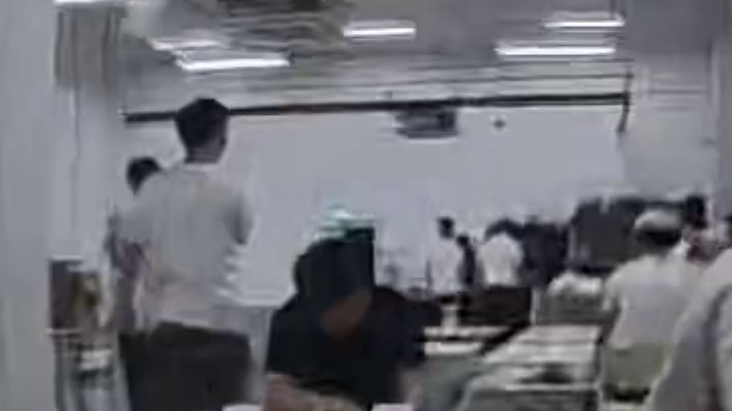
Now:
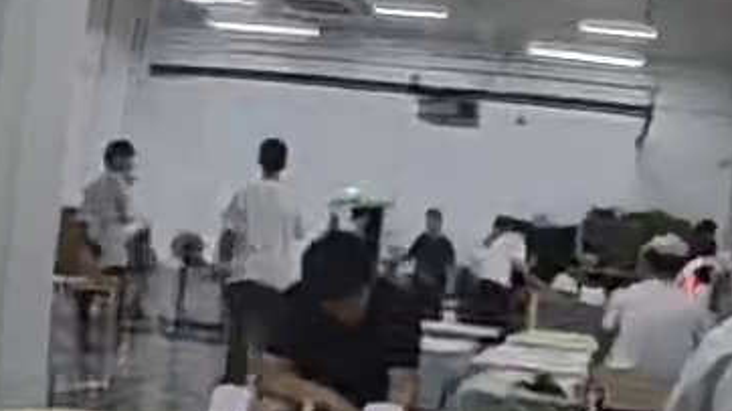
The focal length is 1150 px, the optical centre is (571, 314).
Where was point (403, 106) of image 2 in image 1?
[381, 123]
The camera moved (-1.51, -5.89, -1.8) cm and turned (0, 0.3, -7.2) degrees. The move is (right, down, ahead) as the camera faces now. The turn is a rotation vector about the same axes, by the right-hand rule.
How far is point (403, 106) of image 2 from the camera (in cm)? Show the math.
In image 1: (381, 123)
Lens distortion: small
Without the rotation = (381, 123) rotated by (0, -0.3, 7.2) degrees = (400, 100)
Disparity in y = 100 - 106 = -6 px, too small to triangulate
Depth: about 754.2 cm
